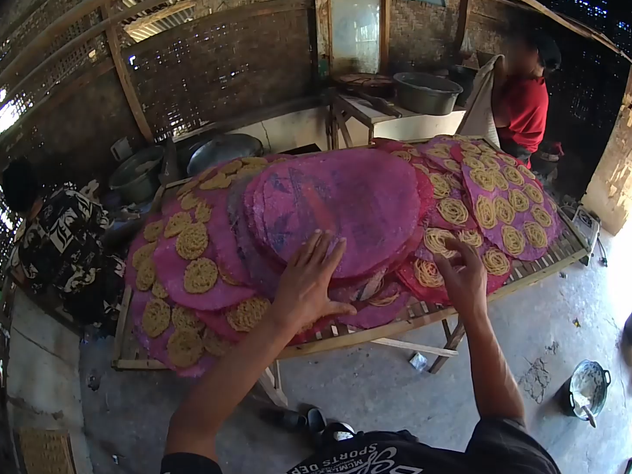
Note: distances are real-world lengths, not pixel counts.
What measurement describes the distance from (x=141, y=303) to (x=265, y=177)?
0.395m

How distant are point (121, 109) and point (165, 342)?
1429 mm

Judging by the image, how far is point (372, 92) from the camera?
1.281m

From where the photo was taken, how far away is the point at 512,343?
1.137m

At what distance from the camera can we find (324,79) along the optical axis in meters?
1.538

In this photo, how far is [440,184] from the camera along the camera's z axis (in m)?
0.575

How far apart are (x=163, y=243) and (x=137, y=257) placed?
103mm

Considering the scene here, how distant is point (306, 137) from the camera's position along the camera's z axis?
1776 millimetres

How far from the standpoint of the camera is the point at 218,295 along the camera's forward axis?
1.522 feet

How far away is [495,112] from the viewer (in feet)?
2.813

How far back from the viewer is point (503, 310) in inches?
50.53

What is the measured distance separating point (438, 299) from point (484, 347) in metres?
0.147

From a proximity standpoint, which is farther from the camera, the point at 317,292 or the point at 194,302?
the point at 194,302

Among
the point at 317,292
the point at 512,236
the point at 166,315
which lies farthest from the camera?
the point at 512,236

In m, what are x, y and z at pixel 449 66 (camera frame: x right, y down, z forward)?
(1.086, -1.426, 1.670)

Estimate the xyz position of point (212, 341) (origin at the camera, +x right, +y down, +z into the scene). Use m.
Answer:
(-0.186, 0.184, 0.425)

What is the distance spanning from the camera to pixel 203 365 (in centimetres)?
39.3

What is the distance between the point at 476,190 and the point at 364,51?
5.078ft

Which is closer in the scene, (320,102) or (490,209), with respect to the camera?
(490,209)

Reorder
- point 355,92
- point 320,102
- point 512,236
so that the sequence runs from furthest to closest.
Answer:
1. point 320,102
2. point 355,92
3. point 512,236

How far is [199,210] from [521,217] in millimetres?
787

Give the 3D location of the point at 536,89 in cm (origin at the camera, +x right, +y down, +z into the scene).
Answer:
(88.2, -60.7, 67.0)

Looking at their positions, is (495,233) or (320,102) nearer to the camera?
(495,233)
